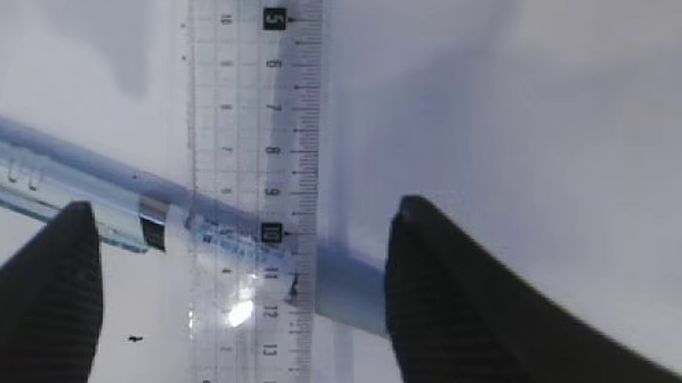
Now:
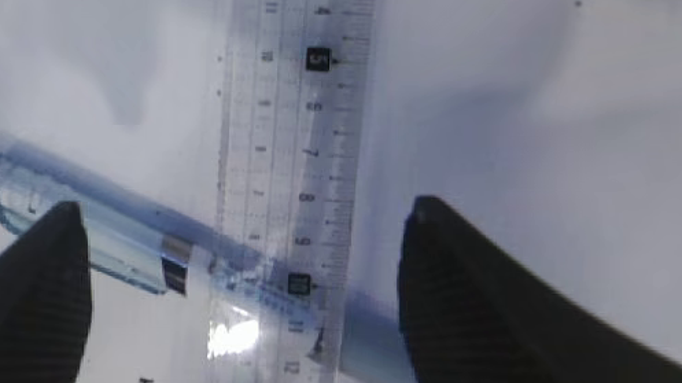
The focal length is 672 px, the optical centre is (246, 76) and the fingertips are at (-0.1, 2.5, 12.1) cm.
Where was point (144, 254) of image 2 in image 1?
[124, 215]
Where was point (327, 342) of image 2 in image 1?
[302, 286]
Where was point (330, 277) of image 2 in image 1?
[300, 224]
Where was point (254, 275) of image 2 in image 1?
[229, 227]
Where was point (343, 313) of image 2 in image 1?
[315, 257]
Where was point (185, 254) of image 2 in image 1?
[162, 213]
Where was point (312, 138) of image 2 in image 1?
[275, 94]
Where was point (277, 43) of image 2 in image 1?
[235, 6]
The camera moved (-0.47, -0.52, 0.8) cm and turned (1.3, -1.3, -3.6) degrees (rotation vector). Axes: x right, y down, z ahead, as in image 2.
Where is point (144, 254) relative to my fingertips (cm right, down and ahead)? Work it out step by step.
Match in image 1: (124, 215)
Lens distortion: small
Corrected for the turn = (124, 215) rotated by (-1.3, 1.3, 3.6) degrees = (130, 223)
Shift in y = 223 − 254 = -31 px
Pixels from centre = 223 − 76 = 147 px
Depth = (focal length × move down − pixels from centre × move ahead) / shift = (672 × (-0.52) − 147 × 0.8) / (-31) = (-349.44 − 117.6) / (-31) = -467.04 / (-31) = 15.1 cm
Right of the camera = (x − centre x) × depth / focal length = (144 − 246) × 15.1 / 672 = -2.3 cm
Down from the camera = (y − centre y) × depth / focal length = (254 − 76) × 15.1 / 672 = 4.0 cm
From the fingertips = (right, down, depth) − fingertips = (-2.3, 4.0, 15.1) − (-0.1, 2.5, 12.1) = (-2.2, 1.5, 3.0) cm
Would closing now pinch that exact spot? no
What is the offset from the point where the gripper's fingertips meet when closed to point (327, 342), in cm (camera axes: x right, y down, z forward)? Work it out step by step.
Match in image 1: (302, 286)
Lens distortion: small
Corrected for the turn = (302, 286) rotated by (-1.3, 1.3, 3.6) degrees = (304, 307)
Shift in y = 307 − 342 = -35 px
Pixels from centre = 307 − 76 = 231 px
Depth = (focal length × move down − pixels from centre × move ahead) / shift = (672 × (-0.52) − 231 × 0.8) / (-35) = (-349.44 − 184.8) / (-35) = -534.24 / (-35) = 15.3 cm
Right of the camera = (x − centre x) × depth / focal length = (327 − 246) × 15.3 / 672 = 1.8 cm
Down from the camera = (y − centre y) × depth / focal length = (342 − 76) × 15.3 / 672 = 6.1 cm
From the fingertips = (right, down, depth) − fingertips = (1.8, 6.1, 15.3) − (-0.1, 2.5, 12.1) = (1.9, 3.6, 3.2) cm
Would closing now pinch that exact spot? no
